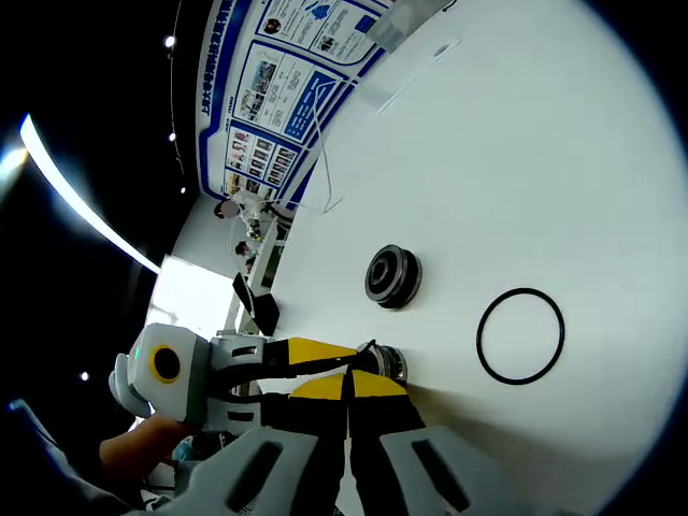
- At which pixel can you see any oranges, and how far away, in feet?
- no oranges in view
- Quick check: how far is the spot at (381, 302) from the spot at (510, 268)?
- approximately 0.3 ft
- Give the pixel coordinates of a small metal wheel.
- (387, 364)
